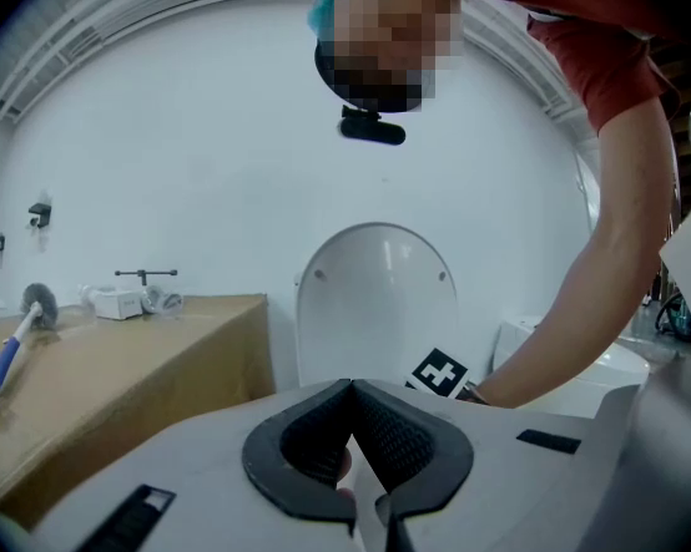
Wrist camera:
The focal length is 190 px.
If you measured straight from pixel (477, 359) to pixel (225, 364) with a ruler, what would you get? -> About 0.96 meters.
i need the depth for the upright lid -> Around 0.37 meters.
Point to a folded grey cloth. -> I can't see the folded grey cloth here.
